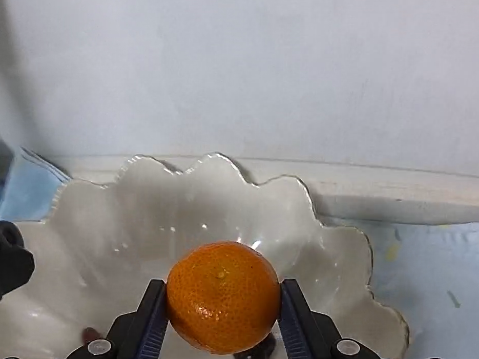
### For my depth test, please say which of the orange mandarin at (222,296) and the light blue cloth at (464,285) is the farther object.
The light blue cloth

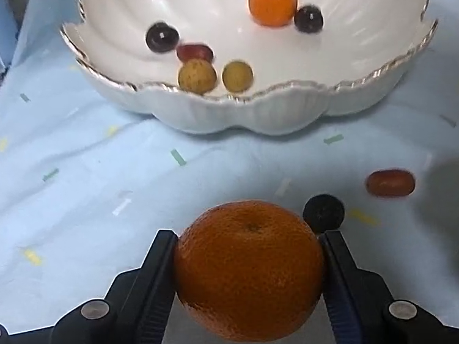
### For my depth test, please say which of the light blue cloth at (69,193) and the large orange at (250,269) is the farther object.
The light blue cloth

